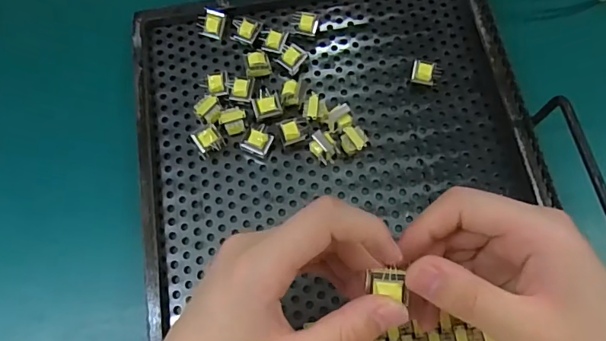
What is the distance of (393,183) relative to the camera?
0.33 m

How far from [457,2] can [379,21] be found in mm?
67

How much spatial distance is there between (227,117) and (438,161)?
157 millimetres

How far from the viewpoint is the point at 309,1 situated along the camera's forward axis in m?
0.39

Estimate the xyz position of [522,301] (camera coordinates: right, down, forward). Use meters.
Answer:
(0.093, 0.056, 0.198)

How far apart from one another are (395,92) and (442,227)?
165 mm

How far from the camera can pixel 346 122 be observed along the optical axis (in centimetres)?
33.5

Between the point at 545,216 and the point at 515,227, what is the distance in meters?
0.01

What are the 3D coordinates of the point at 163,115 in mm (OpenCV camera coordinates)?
(-107, -42, 355)

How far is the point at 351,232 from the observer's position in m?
0.20

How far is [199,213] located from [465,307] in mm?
195

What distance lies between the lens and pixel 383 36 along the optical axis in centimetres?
37.5

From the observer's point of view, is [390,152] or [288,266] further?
[390,152]

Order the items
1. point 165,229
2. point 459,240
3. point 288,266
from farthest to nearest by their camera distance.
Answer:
point 165,229
point 459,240
point 288,266

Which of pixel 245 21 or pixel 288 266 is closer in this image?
pixel 288 266

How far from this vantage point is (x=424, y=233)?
22.1 cm

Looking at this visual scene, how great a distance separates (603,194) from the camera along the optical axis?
0.890ft

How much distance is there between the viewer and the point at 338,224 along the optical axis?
0.20 meters

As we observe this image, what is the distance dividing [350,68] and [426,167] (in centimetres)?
9.8

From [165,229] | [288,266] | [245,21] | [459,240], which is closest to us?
[288,266]

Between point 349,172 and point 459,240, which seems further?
point 349,172

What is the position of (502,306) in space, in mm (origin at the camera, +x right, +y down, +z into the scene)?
(85, 58, 199)

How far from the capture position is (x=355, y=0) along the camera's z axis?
0.39 m
